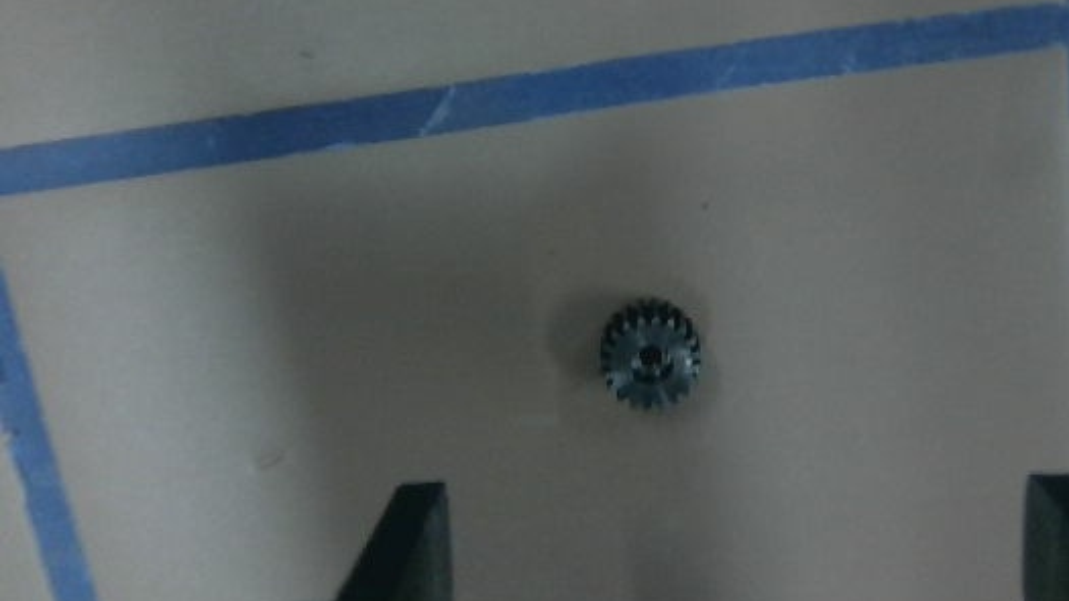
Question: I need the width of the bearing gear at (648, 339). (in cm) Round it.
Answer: Approx. 2 cm.

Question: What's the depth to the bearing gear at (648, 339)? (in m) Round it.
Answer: Approx. 0.20 m.

